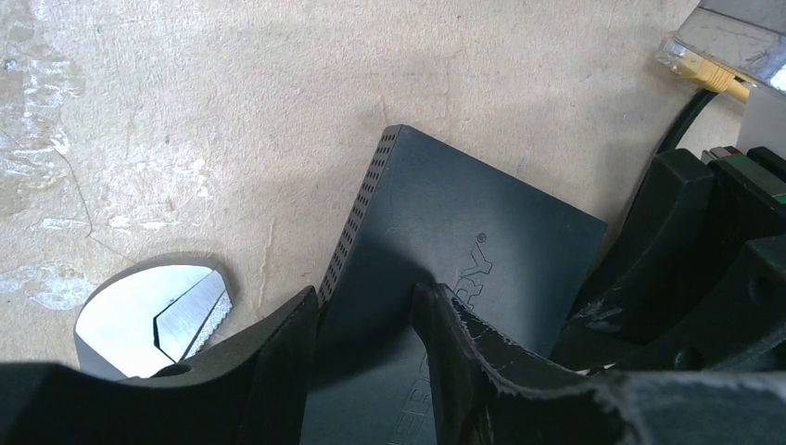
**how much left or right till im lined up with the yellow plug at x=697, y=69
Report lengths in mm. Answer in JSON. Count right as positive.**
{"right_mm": 145}

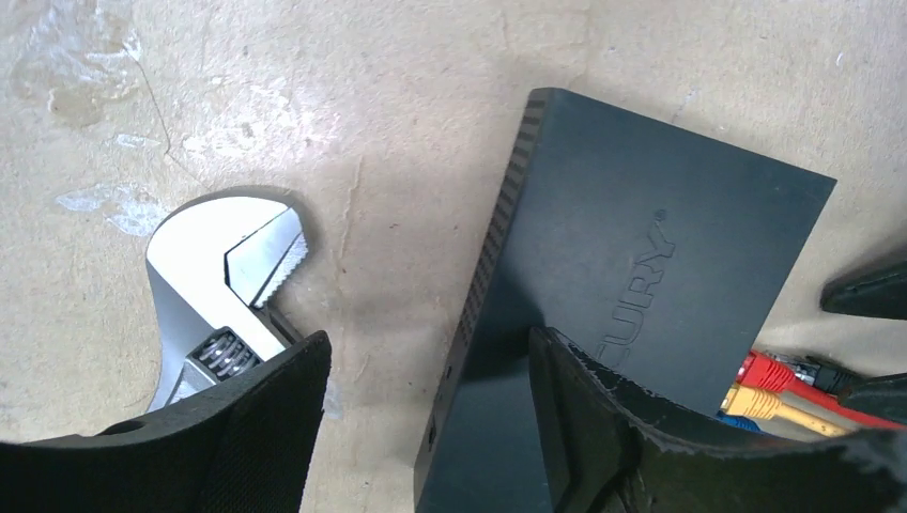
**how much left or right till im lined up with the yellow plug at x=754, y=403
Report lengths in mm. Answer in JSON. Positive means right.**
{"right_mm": 124}

